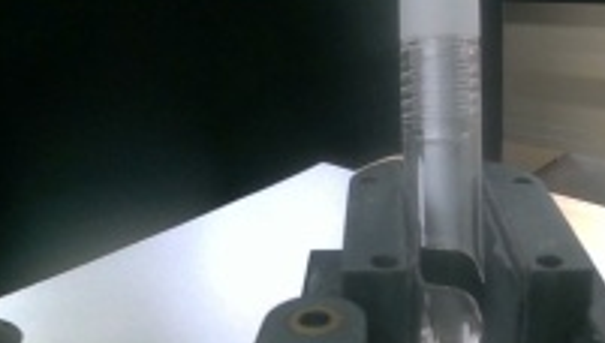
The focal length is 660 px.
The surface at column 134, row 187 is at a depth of 118.0 centimetres.
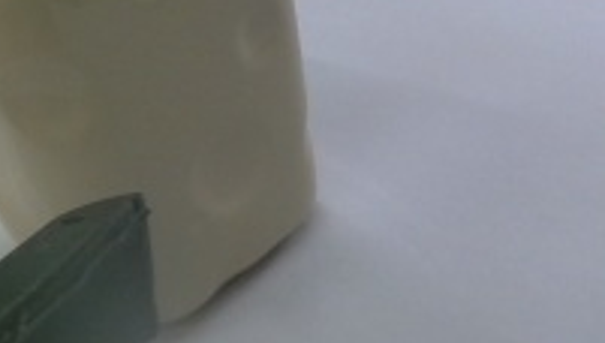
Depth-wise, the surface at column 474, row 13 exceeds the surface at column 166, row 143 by 17.1 centimetres.
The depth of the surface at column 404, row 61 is 29.9 centimetres.
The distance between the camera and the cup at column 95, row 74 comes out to 13.9 centimetres.
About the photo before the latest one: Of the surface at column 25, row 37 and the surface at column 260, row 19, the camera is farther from the surface at column 260, row 19.
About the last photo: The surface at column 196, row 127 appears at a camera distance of 16.2 centimetres.
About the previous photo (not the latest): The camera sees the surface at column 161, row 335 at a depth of 44.1 centimetres.
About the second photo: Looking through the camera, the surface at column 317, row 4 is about 35.6 centimetres away.
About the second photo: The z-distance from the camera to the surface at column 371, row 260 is 20.6 centimetres.
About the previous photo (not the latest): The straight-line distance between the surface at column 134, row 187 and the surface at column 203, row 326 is 77.6 centimetres.
